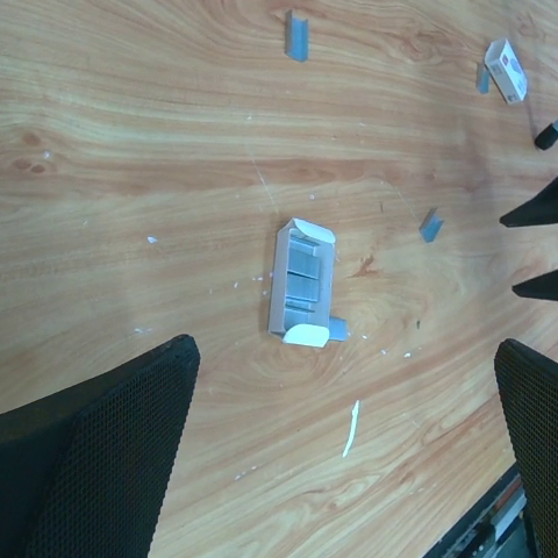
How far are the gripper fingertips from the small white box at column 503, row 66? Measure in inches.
About 16.5 inches.
